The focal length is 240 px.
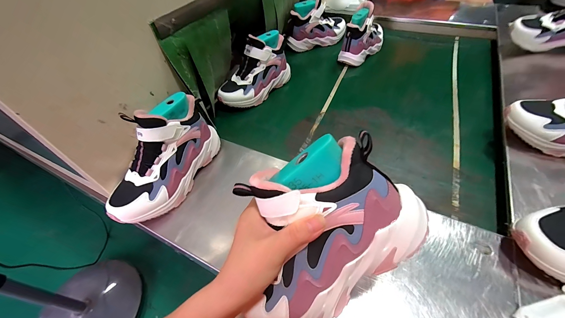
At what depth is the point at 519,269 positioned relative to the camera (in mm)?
331

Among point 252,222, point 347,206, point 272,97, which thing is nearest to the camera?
point 347,206

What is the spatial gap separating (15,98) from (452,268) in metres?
0.73

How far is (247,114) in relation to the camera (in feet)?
2.16

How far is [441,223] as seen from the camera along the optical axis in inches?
14.80

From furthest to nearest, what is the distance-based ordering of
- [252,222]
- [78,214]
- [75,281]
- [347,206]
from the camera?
[78,214] > [75,281] > [252,222] > [347,206]

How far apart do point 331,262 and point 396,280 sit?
165 millimetres

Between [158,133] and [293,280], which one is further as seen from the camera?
[158,133]

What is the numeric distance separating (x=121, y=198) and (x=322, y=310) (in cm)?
36.5

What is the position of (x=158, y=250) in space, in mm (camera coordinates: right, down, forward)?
(-607, 447, 1171)

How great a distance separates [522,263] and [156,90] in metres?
0.64

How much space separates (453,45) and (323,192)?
0.90 meters

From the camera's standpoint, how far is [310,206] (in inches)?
9.11

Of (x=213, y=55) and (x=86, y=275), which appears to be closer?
(x=213, y=55)

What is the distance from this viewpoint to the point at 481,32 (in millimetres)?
793

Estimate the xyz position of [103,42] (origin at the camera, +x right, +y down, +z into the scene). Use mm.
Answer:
(-273, -177, 364)

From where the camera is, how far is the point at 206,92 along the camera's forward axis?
548mm

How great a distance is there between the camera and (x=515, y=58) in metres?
0.73

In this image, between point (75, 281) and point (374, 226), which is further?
point (75, 281)

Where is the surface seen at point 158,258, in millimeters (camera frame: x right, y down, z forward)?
(-606, 487, 1171)

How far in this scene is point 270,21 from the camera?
686 mm

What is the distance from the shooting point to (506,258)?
340mm

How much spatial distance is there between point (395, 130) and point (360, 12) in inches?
15.35
